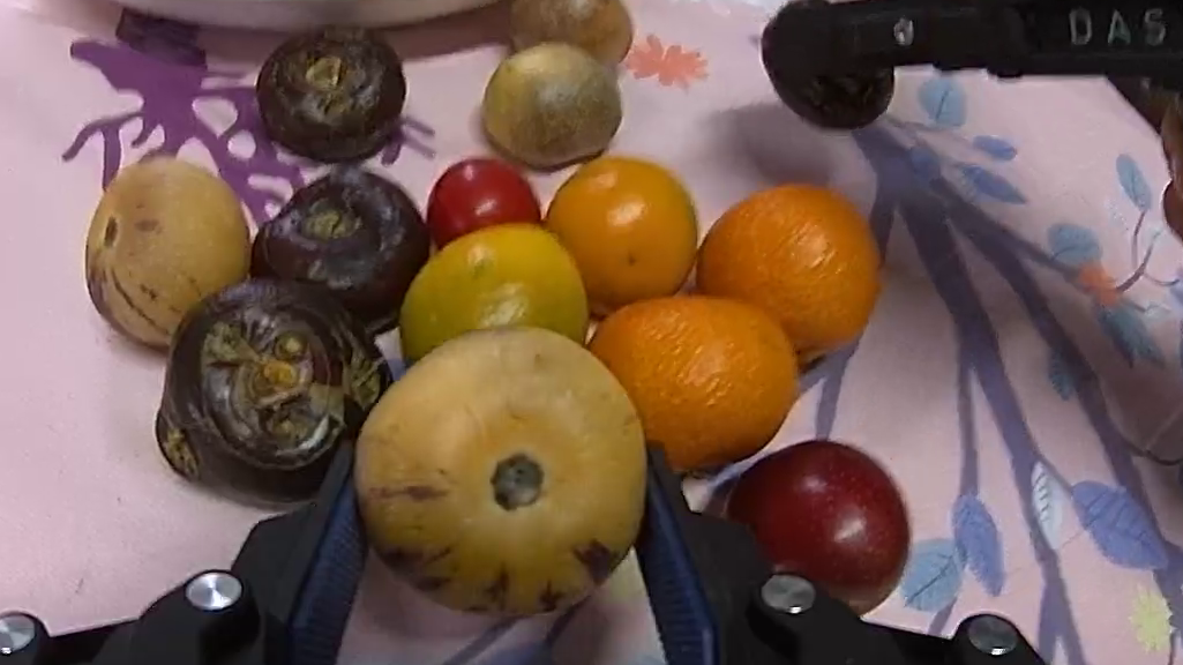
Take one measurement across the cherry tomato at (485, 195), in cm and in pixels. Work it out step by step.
True size ≈ 2.6 cm
Opposite edges: (426, 211), (530, 184)
Apparent size = √((530 - 426)² + (211 - 184)²) = 107 px
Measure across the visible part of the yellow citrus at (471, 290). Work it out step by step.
True size ≈ 3.6 cm
Opposite edges: (405, 298), (581, 278)
Apparent size = √((581 - 405)² + (298 - 278)²) = 177 px
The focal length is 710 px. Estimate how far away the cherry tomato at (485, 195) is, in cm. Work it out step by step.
Distance = focal length × true size / apparent size = 710 × 2.6 / 107 = 17.3 cm
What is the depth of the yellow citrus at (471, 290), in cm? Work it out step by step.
Distance = focal length × true size / apparent size = 710 × 3.6 / 177 = 14.4 cm
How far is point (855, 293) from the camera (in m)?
0.151
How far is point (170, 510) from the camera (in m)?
0.131
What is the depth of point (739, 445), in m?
0.134
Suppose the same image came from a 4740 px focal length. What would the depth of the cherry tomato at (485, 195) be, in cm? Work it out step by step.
Distance = focal length × true size / apparent size = 4740 × 2.6 / 107 = 115.2 cm
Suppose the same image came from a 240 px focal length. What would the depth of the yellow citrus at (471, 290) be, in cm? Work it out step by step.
Distance = focal length × true size / apparent size = 240 × 3.6 / 177 = 4.9 cm
